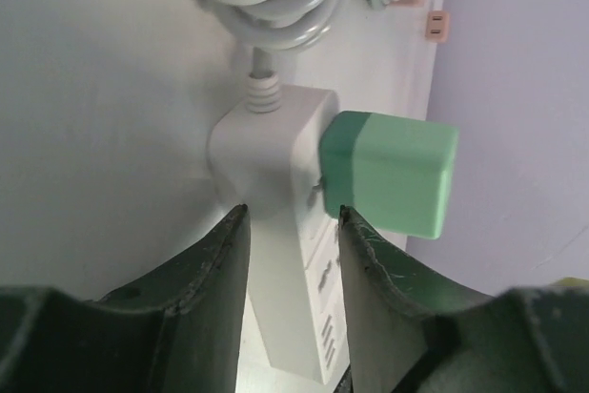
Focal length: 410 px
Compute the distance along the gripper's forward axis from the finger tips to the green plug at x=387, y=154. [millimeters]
9
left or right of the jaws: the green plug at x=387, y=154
right
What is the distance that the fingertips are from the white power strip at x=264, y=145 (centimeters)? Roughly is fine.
3
